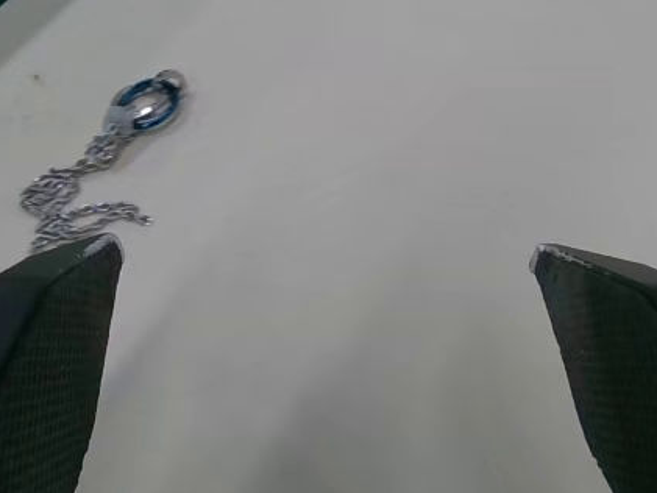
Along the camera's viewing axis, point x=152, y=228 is 16.4 cm out.
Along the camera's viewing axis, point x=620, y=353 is 8.1 cm out.
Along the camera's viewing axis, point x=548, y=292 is 10.2 cm out.
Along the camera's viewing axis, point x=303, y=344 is 13.9 cm out.
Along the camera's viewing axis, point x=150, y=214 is 16.7 cm out.
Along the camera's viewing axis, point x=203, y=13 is 21.6 cm out.
